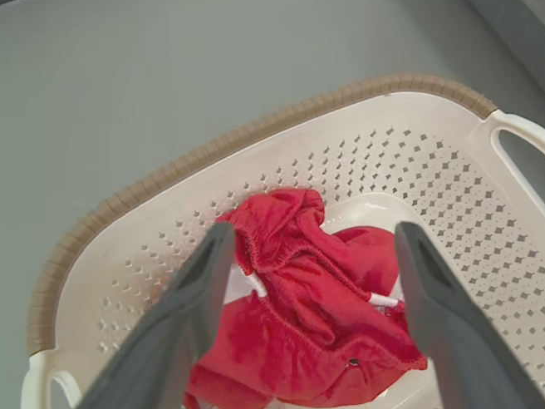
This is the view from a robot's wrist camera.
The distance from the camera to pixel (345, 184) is 0.33 m.
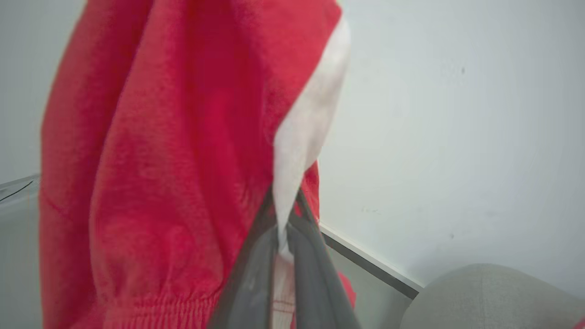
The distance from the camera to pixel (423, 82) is 0.45 m.
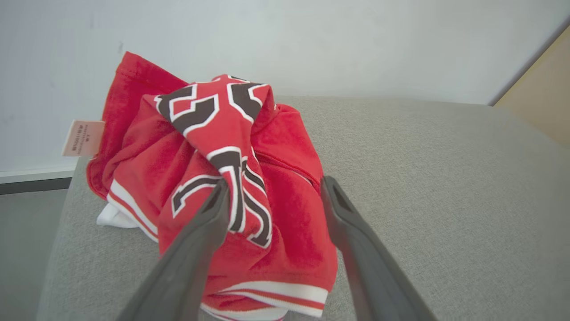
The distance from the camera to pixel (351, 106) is 0.30 m.
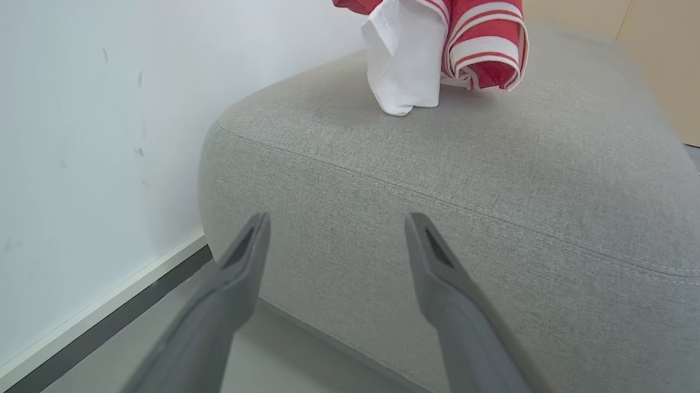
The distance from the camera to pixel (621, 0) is 1.14 m.
